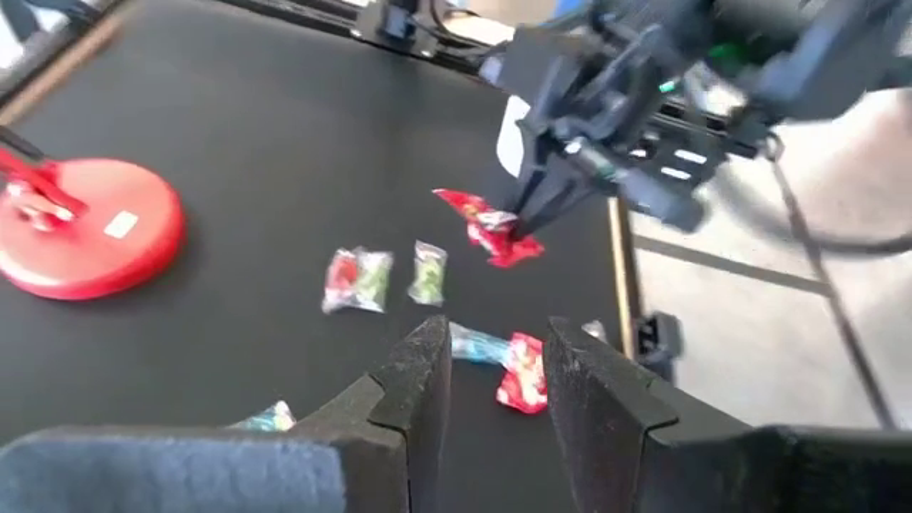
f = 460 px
Input: is it lined up with the red candy packet @ 492,221 within 1.7 centimetres or not
Output: no
Input: How far does the TCP still need to travel forward to reach the level of the red candy packet @ 492,221? Give it in cm. Round it.
Output: 21
